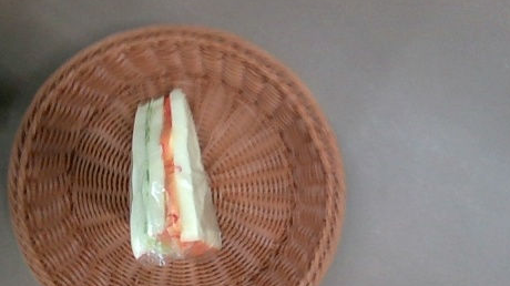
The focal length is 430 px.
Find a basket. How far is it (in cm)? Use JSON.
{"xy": [75, 242], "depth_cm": 39.6}
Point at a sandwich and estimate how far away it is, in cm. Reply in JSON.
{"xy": [171, 181], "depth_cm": 35.0}
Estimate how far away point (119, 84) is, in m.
0.374
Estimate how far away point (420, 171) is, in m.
0.420
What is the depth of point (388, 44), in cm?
40.4
